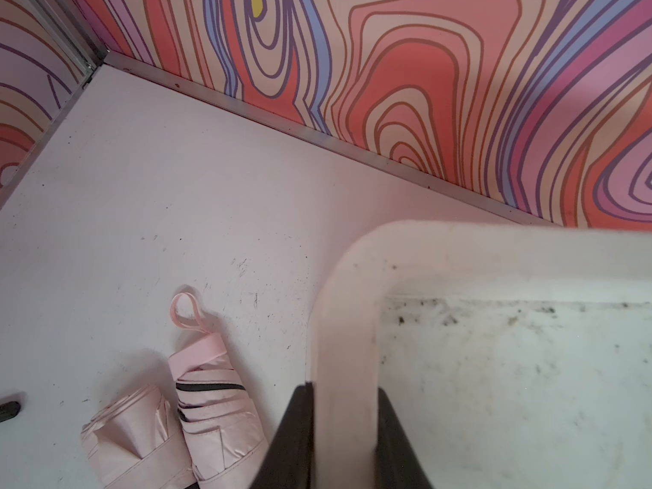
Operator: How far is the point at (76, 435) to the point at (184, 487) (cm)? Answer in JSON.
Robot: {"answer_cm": 12.6}
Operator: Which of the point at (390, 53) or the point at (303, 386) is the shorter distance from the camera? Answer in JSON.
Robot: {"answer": "point at (303, 386)"}
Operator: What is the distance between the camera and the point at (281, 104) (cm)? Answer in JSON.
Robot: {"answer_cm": 40.2}
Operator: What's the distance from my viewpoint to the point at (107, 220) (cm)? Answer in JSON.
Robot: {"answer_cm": 35.1}
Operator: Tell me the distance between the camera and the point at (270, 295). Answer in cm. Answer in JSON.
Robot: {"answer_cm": 34.3}
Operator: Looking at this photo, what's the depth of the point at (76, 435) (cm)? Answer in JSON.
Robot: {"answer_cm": 29.7}
